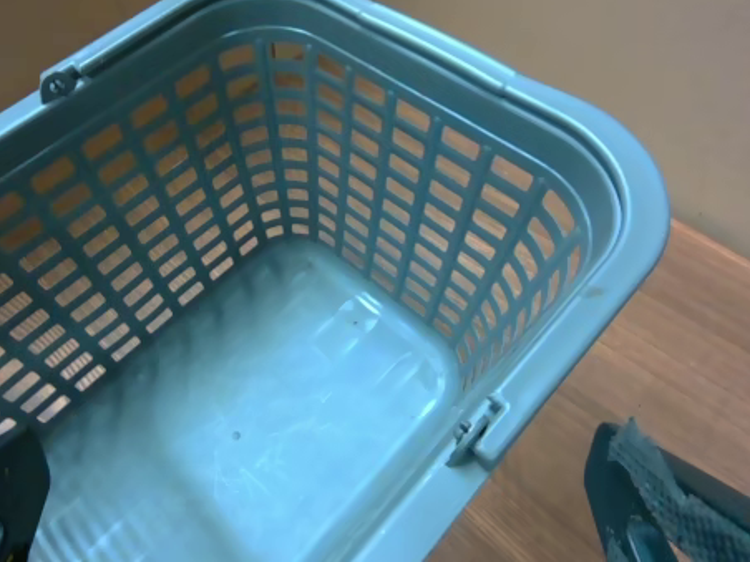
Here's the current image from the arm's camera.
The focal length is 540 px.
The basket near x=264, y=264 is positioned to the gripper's left.
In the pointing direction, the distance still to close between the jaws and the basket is forty centimetres.
